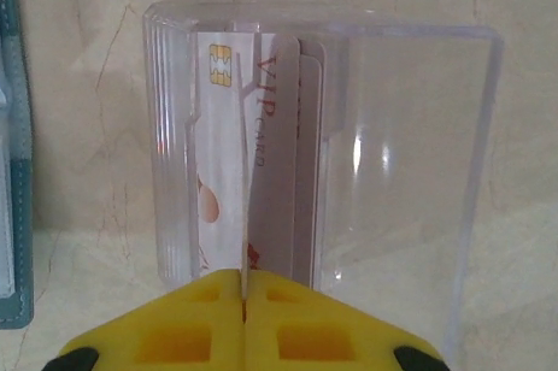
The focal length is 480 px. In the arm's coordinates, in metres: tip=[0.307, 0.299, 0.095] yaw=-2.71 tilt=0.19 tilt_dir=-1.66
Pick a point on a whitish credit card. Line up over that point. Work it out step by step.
Whitish credit card: at (247, 178)
Going straight down, the gripper lands at: (231, 218)
Error right in the image ~ 0.004 m
Error up in the image ~ 0.014 m
Image right, in the arm's axes = (cos(yaw), sin(yaw)) = (cos(-2.71), sin(-2.71)) = (-0.908, -0.418)
Image up, in the arm's axes = (-sin(yaw), cos(yaw)) = (0.418, -0.908)
Move = error right * image right + error up * image up = 0.004 * (-0.908, -0.418) + 0.014 * (0.418, -0.908) = (0.002, -0.014) m
New position = tip + move = (0.307, 0.299) + (0.002, -0.014) = (0.309, 0.285) m
Length of the move = sqrt(0.002**2 + (-0.014)**2) = 0.014 m
Lined up before moving (within 0.02 m)? 0.014 < 0.02, so yes
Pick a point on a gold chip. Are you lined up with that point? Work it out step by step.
Gold chip: at (218, 76)
Going straight down, the gripper lands at: (231, 218)
Error right in the image ~ -0.002 m
Error up in the image ~ 0.038 m
Image right, in the arm's axes = (cos(yaw), sin(yaw)) = (cos(-2.71), sin(-2.71)) = (-0.908, -0.418)
Image up, in the arm's axes = (-sin(yaw), cos(yaw)) = (0.418, -0.908)
Move = error right * image right + error up * image up = -0.002 * (-0.908, -0.418) + 0.038 * (0.418, -0.908) = (0.018, -0.034) m
New position = tip + move = (0.307, 0.299) + (0.018, -0.034) = (0.325, 0.265) m
Length of the move = sqrt(0.018**2 + (-0.034)**2) = 0.038 m
Lined up (within 0.02 m)? 0.038 >= 0.02, so no
